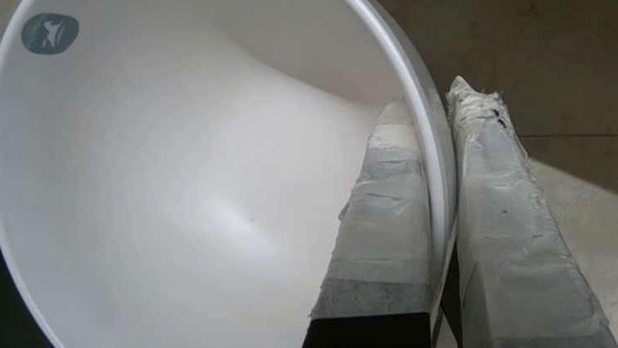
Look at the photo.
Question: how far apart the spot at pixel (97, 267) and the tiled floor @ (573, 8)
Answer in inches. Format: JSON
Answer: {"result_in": 28.9}

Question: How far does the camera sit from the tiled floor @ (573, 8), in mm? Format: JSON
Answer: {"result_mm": 690}

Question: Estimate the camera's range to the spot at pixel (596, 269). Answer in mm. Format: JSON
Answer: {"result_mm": 717}

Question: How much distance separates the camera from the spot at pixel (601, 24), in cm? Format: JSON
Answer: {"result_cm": 67.7}

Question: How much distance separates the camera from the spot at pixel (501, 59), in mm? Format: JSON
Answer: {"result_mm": 739}

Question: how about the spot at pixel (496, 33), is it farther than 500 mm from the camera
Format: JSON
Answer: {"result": true}

